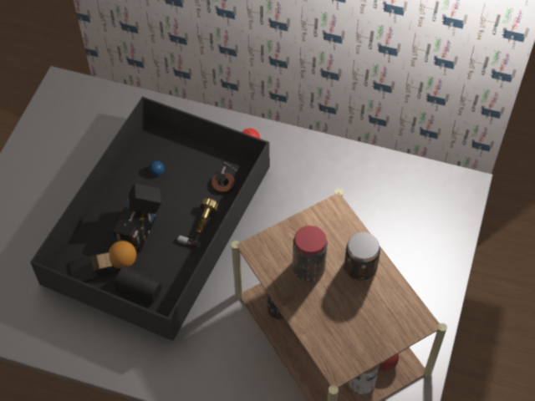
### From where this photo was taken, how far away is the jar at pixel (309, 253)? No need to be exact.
2.2 m

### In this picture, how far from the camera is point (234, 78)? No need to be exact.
3.1 m

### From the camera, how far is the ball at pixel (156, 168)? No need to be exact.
2.7 m

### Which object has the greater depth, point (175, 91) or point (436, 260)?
point (175, 91)

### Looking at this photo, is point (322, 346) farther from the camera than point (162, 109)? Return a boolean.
false

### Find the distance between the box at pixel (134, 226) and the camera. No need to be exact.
2.6 m

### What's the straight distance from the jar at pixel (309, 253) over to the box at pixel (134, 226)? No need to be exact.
0.6 m

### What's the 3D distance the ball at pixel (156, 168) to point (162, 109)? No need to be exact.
0.2 m

